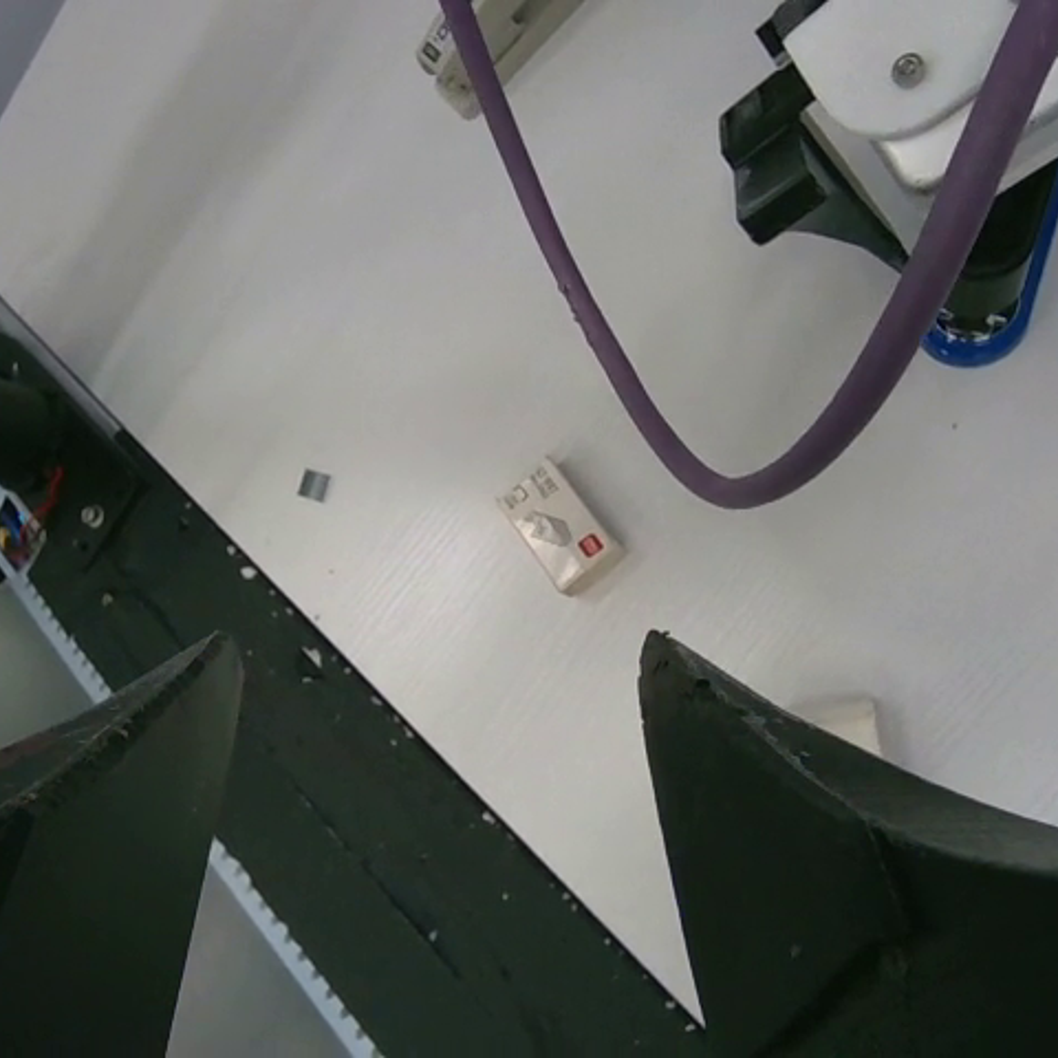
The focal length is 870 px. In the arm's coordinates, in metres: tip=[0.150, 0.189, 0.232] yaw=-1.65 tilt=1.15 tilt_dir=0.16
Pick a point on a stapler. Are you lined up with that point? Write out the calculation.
Stapler: at (992, 309)
Spot straight below the gripper: (705, 696)
Offset right in the image ≈ 0.110 m
Offset up in the image ≈ 0.124 m
Image right, in the arm's axes = (cos(yaw), sin(yaw)) = (cos(-1.65), sin(-1.65)) = (-0.079, -0.997)
Image up, in the arm's axes = (-sin(yaw), cos(yaw)) = (0.997, -0.079)
Move = offset right × image right + offset up × image up = 0.110 × (-0.079, -0.997) + 0.124 × (0.997, -0.079) = (0.115, -0.119) m
Target = tip + move = (0.150, 0.189) + (0.115, -0.119) = (0.265, 0.070) m
Distance to move = √(0.115² + (-0.119)²) = 0.165 m
Lined up (within 0.02 m)? 0.165 ≥ 0.02, so no
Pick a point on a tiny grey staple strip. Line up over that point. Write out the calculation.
Tiny grey staple strip: at (316, 486)
Spot straight below the gripper: (705, 696)
Offset right in the image ≈ -0.195 m
Offset up in the image ≈ 0.110 m
Image right, in the arm's axes = (cos(yaw), sin(yaw)) = (cos(-1.65), sin(-1.65)) = (-0.079, -0.997)
Image up, in the arm's axes = (-sin(yaw), cos(yaw)) = (0.997, -0.079)
Move = offset right × image right + offset up × image up = -0.195 × (-0.079, -0.997) + 0.110 × (0.997, -0.079) = (0.125, 0.186) m
Target = tip + move = (0.150, 0.189) + (0.125, 0.186) = (0.275, 0.375) m
Distance to move = √(0.125² + 0.186²) = 0.224 m
Already lined up (within 0.02 m)? 0.224 ≥ 0.02, so no
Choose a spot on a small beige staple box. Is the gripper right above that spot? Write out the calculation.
Small beige staple box: at (560, 525)
Spot straight below the gripper: (705, 696)
Offset right in the image ≈ -0.054 m
Offset up in the image ≈ 0.071 m
Image right, in the arm's axes = (cos(yaw), sin(yaw)) = (cos(-1.65), sin(-1.65)) = (-0.079, -0.997)
Image up, in the arm's axes = (-sin(yaw), cos(yaw)) = (0.997, -0.079)
Move = offset right × image right + offset up × image up = -0.054 × (-0.079, -0.997) + 0.071 × (0.997, -0.079) = (0.075, 0.048) m
Target = tip + move = (0.150, 0.189) + (0.075, 0.048) = (0.225, 0.237) m
Distance to move = √(0.075² + 0.048²) = 0.089 m
Lined up (within 0.02 m)? 0.089 ≥ 0.02, so no
